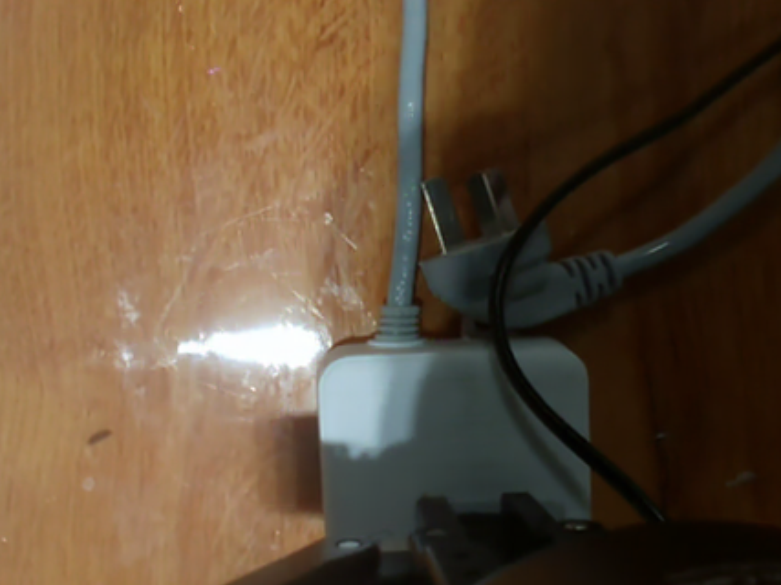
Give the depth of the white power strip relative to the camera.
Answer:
8.4 inches
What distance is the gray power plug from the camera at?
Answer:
8.5 inches
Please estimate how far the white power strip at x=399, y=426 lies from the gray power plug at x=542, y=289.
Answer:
2.0 inches
